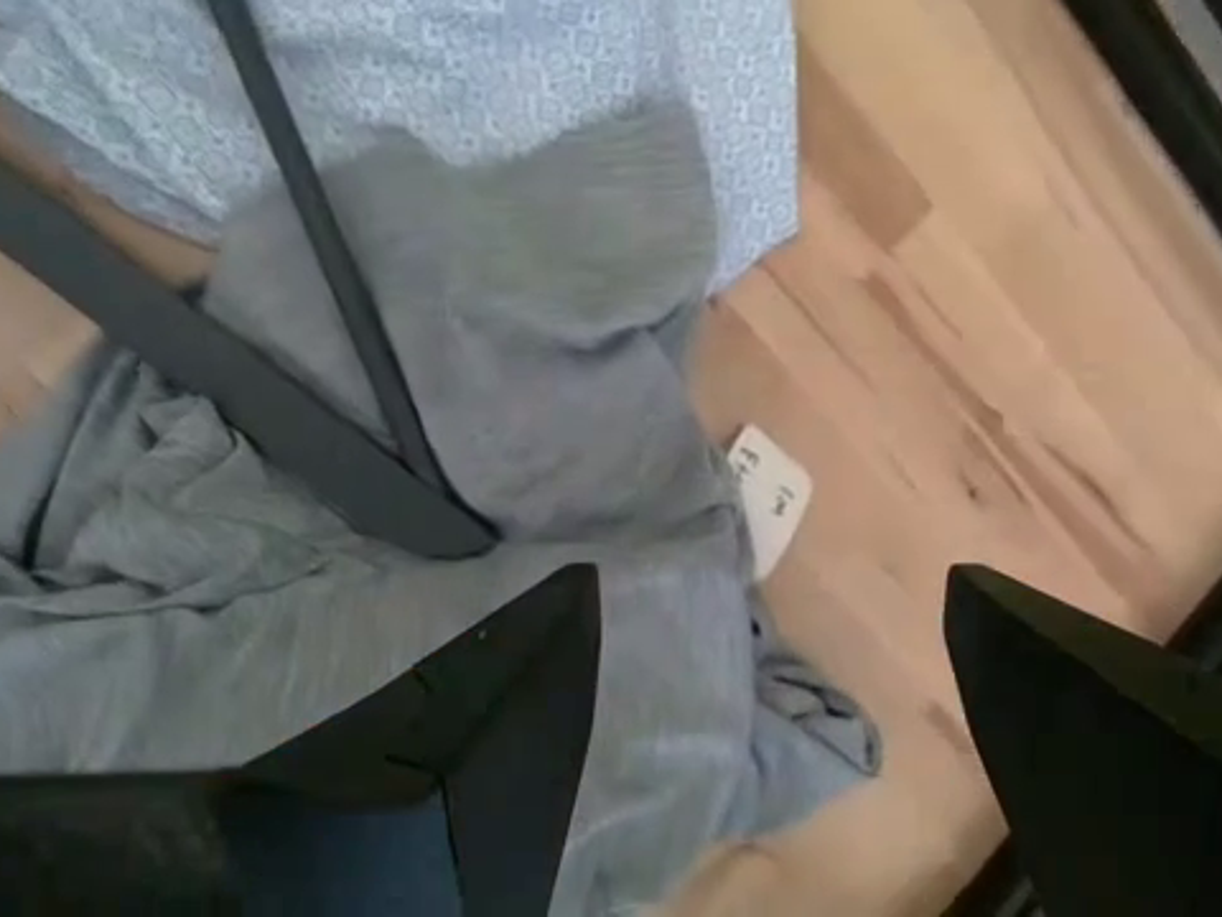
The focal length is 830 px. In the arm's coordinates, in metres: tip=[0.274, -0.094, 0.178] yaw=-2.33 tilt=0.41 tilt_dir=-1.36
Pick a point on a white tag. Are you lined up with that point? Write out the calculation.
White tag: pixel (765, 497)
Going straight down, the gripper lands at: (625, 510)
Error right in the picture ≈ 0.057 m
Error up in the picture ≈ -0.001 m
Picture right, in the arm's axes = (cos(yaw), sin(yaw)) = (cos(-2.33), sin(-2.33)) = (-0.688, -0.725)
Picture up, in the arm's axes = (-sin(yaw), cos(yaw)) = (0.725, -0.688)
Move = error right × picture right + error up × picture up = 0.057 × (-0.688, -0.725) + (-0.001) × (0.725, -0.688) = (-0.040, -0.041) m
Target = tip + move = (0.274, -0.094) + (-0.040, -0.041) = (0.234, -0.135) m
Distance to move = √((-0.040)² + (-0.041)²) = 0.057 m
Lined up (within 0.02 m)? 0.057 ≥ 0.02, so no
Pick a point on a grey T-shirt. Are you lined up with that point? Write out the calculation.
Grey T-shirt: pixel (406, 635)
Going straight down, the gripper lands at: (625, 510)
Error right in the picture ≈ -0.061 m
Error up in the picture ≈ -0.034 m
Picture right, in the arm's axes = (cos(yaw), sin(yaw)) = (cos(-2.33), sin(-2.33)) = (-0.688, -0.725)
Picture up, in the arm's axes = (-sin(yaw), cos(yaw)) = (0.725, -0.688)
Move = error right × picture right + error up × picture up = -0.061 × (-0.688, -0.725) + (-0.034) × (0.725, -0.688) = (0.017, 0.068) m
Target = tip + move = (0.274, -0.094) + (0.017, 0.068) = (0.291, -0.026) m
Distance to move = √(0.017² + 0.068²) = 0.070 m
Lined up (within 0.02 m)? 0.070 ≥ 0.02, so no
